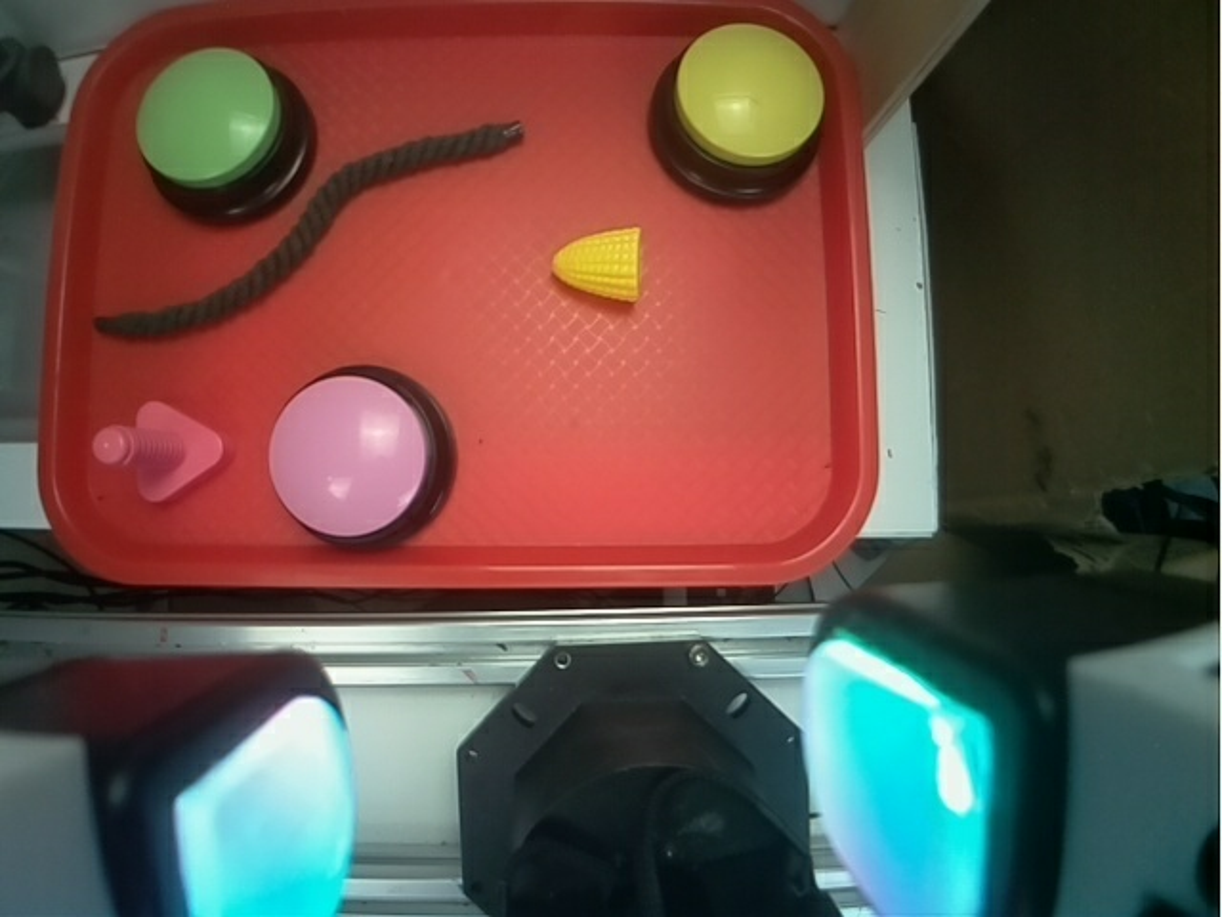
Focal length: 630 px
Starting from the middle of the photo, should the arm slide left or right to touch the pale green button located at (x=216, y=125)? left
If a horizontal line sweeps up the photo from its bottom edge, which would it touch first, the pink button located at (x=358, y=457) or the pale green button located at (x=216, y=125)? the pink button
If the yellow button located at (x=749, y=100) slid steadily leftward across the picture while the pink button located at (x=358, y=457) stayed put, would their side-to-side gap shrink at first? yes
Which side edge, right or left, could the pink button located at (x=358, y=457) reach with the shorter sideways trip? left
